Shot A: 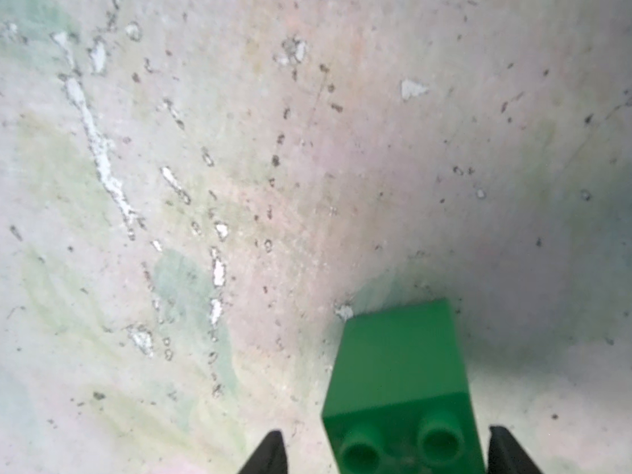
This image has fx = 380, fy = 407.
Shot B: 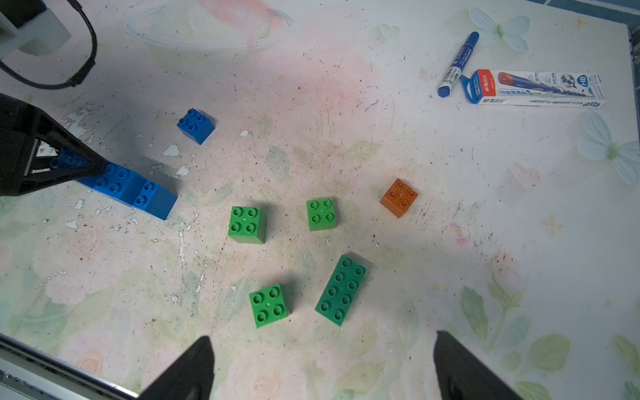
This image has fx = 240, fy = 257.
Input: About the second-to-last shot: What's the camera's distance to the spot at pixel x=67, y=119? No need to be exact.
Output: Close to 0.12 m.
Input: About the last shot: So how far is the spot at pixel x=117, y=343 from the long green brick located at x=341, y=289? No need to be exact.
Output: About 0.25 m, straight-line.
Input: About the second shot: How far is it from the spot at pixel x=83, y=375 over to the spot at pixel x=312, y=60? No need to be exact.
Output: Around 0.47 m.
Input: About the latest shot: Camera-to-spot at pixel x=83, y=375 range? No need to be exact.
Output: I'd estimate 0.25 m.
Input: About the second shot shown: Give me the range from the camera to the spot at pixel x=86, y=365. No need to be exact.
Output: The camera is 0.25 m from the spot at pixel x=86, y=365.
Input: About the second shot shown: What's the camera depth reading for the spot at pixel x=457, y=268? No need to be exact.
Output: Close to 0.29 m.
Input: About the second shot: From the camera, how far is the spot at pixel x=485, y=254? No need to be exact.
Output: 0.30 m from the camera.
